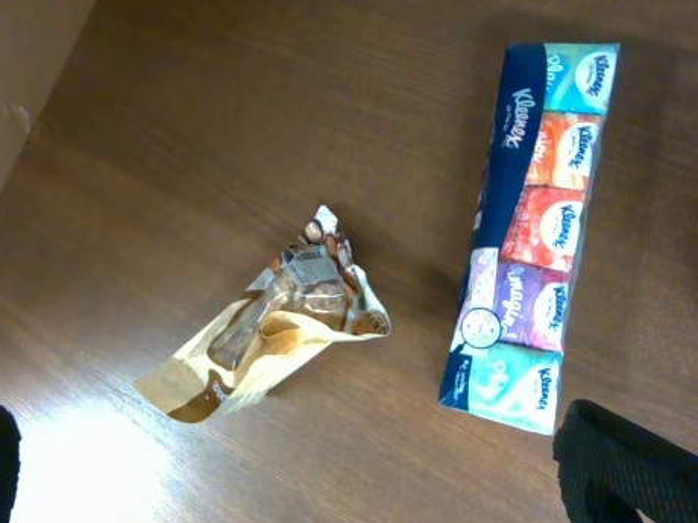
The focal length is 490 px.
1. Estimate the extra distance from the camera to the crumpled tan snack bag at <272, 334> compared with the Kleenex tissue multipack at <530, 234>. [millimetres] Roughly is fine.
52 mm
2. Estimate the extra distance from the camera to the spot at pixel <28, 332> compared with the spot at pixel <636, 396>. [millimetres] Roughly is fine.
132 mm
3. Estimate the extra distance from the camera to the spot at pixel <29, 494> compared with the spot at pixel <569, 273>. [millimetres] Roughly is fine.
135 mm
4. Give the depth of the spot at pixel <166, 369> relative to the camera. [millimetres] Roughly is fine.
407 mm
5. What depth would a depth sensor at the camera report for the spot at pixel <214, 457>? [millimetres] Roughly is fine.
429 mm
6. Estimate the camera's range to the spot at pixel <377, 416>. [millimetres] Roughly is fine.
401 mm
